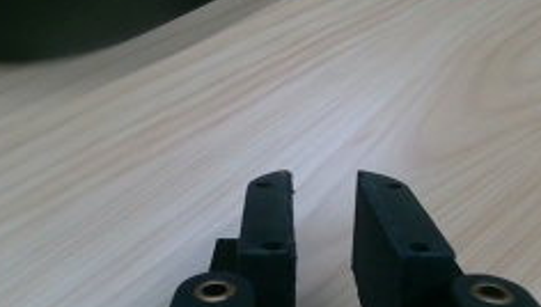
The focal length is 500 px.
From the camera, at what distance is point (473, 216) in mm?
135

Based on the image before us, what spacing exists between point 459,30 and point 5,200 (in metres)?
0.16

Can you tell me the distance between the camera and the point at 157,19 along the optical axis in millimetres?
171

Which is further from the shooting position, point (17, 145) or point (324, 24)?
point (324, 24)

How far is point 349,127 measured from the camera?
151mm

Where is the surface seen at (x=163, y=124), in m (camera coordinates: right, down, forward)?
(-0.032, -0.008, 0.150)

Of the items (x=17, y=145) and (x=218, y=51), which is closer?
(x=17, y=145)

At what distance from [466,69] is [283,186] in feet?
0.34

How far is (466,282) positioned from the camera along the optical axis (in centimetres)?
7.0

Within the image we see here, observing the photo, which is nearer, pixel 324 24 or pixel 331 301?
pixel 331 301

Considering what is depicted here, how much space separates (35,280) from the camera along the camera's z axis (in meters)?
0.12

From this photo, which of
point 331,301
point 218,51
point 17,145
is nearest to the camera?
point 331,301

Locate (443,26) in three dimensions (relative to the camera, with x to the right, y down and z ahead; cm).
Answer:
(6.2, -4.5, 18.0)

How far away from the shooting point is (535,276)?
0.411 ft

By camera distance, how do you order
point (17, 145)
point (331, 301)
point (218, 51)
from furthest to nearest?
1. point (218, 51)
2. point (17, 145)
3. point (331, 301)

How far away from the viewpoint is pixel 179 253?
126mm

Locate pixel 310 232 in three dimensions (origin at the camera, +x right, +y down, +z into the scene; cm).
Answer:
(1.1, 2.1, 13.1)

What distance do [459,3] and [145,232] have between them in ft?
0.46

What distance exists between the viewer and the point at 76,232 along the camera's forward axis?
129mm

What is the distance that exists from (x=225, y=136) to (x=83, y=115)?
0.04 m

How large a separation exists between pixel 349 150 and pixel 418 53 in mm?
49

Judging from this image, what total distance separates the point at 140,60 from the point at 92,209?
0.183 ft

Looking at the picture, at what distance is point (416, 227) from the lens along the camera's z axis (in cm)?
7.9
